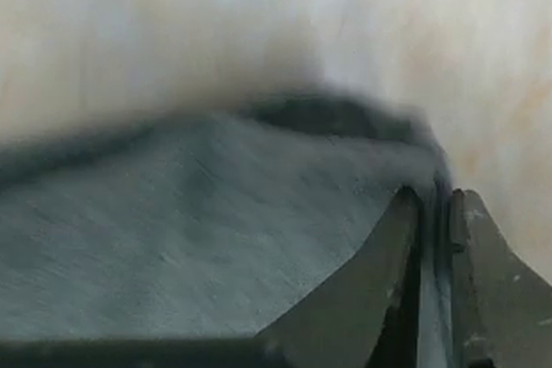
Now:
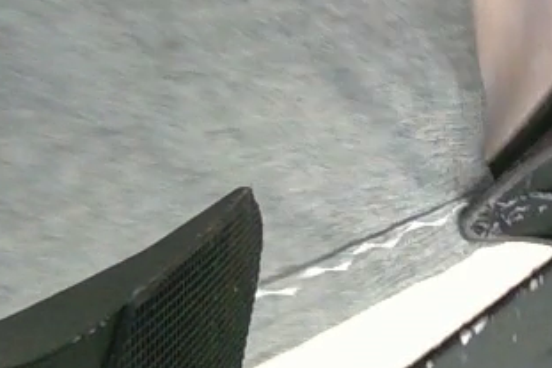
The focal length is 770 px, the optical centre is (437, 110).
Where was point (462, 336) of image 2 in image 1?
out of view
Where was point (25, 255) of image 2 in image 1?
out of view
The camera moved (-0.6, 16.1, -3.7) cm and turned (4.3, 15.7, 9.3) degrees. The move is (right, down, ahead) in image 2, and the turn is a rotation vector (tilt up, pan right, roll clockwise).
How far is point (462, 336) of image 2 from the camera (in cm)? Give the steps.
Same point in image 1: out of view, so can't triangulate
Depth ≈ 35.2 cm
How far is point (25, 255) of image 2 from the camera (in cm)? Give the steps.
Same point in image 1: out of view, so can't triangulate
Depth ≈ 22.6 cm
